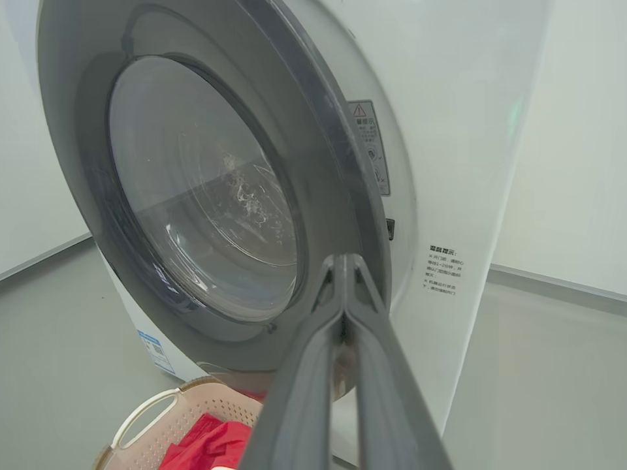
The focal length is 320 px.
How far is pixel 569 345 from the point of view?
66.8 centimetres

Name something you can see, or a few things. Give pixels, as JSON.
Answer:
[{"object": "warning sticker", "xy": [368, 146]}]

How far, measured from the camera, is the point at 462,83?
0.576ft

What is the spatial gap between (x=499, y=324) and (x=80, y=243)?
51.88 inches

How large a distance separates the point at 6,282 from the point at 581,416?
4.824ft

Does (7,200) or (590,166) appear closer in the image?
(590,166)

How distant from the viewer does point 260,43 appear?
15.3 cm

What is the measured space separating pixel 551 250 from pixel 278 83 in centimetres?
82.7

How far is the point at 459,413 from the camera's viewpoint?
561 millimetres

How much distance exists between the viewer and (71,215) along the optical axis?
101.5cm

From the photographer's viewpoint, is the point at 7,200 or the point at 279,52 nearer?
the point at 279,52

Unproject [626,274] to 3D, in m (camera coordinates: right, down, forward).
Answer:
(0.706, 0.090, 0.671)

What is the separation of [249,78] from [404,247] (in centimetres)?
16.6

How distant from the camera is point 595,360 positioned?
24.85 inches

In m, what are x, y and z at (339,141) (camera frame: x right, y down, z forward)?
(0.012, -0.044, 0.152)

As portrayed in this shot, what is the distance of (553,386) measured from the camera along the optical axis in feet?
1.943

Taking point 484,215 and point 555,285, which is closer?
point 484,215

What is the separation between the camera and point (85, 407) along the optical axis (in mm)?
610
